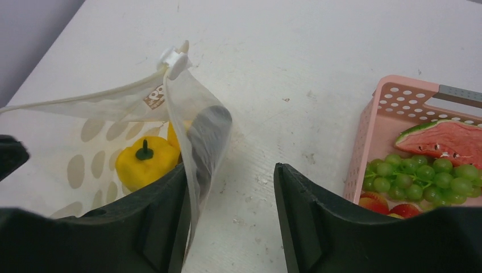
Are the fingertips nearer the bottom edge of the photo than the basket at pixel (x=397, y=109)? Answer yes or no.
Yes
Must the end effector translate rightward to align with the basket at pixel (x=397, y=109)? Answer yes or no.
Yes
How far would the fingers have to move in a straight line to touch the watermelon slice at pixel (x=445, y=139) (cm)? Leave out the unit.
30.4
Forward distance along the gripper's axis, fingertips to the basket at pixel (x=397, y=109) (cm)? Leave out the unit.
15.8
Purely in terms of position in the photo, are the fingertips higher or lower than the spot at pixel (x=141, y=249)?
Higher
